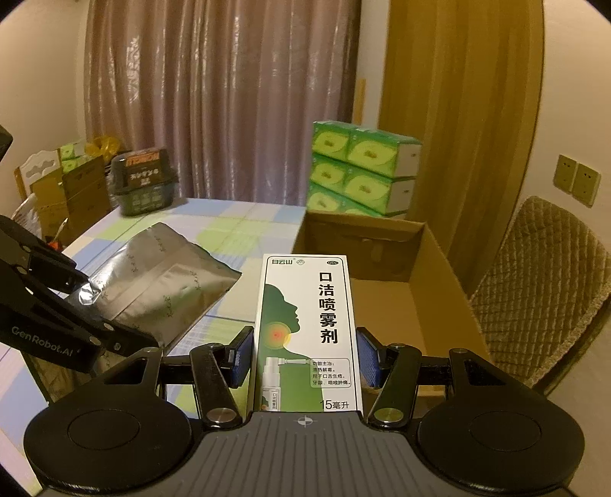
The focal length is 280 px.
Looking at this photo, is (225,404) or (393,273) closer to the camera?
(225,404)

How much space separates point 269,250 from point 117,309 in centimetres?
46.8

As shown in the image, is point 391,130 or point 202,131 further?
point 202,131

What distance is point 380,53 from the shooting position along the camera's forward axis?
61.6 centimetres

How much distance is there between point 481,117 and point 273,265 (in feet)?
2.60

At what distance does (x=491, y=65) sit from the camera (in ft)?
1.69

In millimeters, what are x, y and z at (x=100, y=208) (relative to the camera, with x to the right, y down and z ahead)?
(-1127, -315, 1273)

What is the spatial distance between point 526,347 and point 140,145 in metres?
2.10

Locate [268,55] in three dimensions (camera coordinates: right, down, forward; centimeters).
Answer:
(-19.1, -113.6, 124.4)

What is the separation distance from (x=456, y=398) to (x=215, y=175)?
1.75 m

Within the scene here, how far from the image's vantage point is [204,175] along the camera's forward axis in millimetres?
1593

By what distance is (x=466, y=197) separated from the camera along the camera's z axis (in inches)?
29.38

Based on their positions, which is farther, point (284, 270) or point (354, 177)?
point (354, 177)

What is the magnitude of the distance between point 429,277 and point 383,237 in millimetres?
108

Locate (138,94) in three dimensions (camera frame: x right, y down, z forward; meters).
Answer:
(-1.028, -1.060, 1.325)

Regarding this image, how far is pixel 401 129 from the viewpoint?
0.66m

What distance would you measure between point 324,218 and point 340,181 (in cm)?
22.3

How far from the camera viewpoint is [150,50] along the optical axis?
117.3cm

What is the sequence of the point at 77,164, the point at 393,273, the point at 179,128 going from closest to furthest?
the point at 393,273 → the point at 77,164 → the point at 179,128

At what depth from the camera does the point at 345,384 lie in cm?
11.7

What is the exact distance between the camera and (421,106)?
0.62m

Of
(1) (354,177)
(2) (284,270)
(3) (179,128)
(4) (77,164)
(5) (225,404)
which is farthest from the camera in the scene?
(3) (179,128)

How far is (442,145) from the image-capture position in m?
0.67
